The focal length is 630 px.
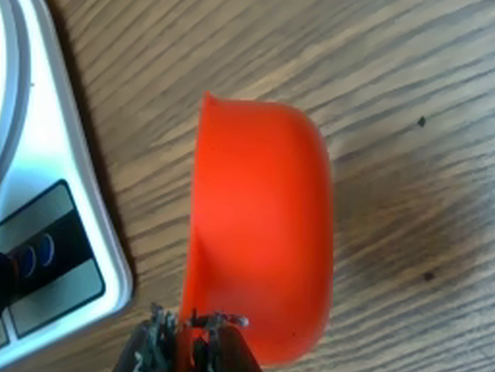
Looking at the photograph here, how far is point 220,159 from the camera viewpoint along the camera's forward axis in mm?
129

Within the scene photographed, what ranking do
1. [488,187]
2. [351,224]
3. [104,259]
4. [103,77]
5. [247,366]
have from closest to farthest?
[247,366] → [488,187] → [351,224] → [104,259] → [103,77]

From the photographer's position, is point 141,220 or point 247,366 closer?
point 247,366

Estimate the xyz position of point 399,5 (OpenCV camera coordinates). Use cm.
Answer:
(5.4, -6.4, 22.1)

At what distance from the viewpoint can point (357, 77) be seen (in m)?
0.229

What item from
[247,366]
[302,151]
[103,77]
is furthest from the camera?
[103,77]

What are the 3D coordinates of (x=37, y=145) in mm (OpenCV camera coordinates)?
(-100, -19, 292)

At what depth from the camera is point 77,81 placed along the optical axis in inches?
12.29

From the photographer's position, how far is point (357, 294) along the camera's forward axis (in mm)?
226

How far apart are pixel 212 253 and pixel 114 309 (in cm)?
16.4

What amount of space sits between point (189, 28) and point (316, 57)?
0.217 feet

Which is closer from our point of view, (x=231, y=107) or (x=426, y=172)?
(x=231, y=107)

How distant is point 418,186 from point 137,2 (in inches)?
6.28

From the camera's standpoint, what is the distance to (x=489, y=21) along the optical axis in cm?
20.4

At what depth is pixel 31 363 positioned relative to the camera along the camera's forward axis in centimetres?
32.1

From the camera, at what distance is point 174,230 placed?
0.273 meters

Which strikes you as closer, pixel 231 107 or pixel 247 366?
pixel 247 366

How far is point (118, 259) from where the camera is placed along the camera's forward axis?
0.904 ft

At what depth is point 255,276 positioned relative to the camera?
0.413ft

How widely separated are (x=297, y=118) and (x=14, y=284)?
208 millimetres

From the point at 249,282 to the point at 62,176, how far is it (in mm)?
180

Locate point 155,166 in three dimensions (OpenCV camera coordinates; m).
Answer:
(-0.042, -0.009, 0.281)

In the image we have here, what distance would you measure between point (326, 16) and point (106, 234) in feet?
0.433
